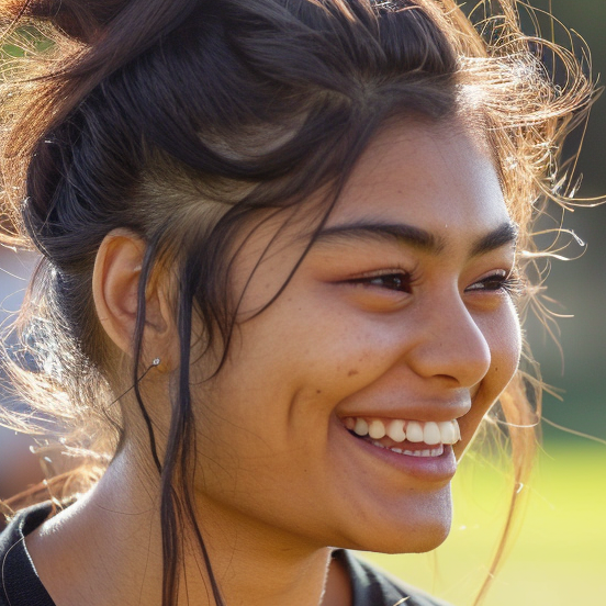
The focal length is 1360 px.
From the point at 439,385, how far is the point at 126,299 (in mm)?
582

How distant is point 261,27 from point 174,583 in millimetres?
988

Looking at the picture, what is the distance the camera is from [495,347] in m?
2.44

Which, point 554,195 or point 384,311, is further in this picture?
point 554,195

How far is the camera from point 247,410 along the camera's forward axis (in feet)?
7.66

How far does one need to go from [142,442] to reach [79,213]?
44 centimetres

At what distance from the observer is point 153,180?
8.03 feet

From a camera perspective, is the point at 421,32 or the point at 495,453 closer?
the point at 421,32

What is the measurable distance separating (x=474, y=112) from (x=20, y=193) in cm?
91

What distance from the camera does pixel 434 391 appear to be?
7.72ft

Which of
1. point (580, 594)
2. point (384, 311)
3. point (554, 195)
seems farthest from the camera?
point (580, 594)

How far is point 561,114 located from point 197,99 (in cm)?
89

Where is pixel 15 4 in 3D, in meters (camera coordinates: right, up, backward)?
(-0.56, 0.58, -2.68)

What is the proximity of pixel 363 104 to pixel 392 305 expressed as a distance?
381mm

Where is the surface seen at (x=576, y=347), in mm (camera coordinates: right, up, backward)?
(6244, -1015, -30708)

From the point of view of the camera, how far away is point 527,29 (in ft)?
22.0

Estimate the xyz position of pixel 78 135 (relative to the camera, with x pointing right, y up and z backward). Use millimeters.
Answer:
(-416, 311, -2558)

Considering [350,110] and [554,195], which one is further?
[554,195]

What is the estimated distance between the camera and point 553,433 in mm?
19943

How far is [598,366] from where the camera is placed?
29.3 m

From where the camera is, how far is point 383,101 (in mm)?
2462

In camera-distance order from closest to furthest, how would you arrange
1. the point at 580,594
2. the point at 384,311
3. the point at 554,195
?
the point at 384,311 < the point at 554,195 < the point at 580,594

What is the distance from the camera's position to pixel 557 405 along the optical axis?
23234 millimetres
